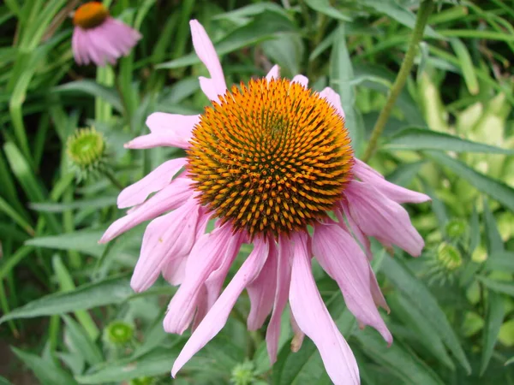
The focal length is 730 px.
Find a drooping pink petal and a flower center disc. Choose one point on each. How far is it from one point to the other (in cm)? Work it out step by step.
Drooping pink petal: pixel (223, 305), depth ≈ 16.5 cm
Flower center disc: pixel (270, 157), depth ≈ 17.6 cm
Offset across the image ≈ 3.6 cm
Depth offset = 17.6 − 16.5 = 1.1 cm
Total distance = √(offset across the image² + depth offset²) = √(3.6² + 1.1²) = 3.8 cm
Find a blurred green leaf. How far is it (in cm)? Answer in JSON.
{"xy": [241, 38], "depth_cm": 24.8}
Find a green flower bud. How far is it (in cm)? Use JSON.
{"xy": [86, 152], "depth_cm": 25.2}
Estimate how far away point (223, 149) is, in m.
0.178
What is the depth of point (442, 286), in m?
0.235
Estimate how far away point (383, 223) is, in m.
0.179
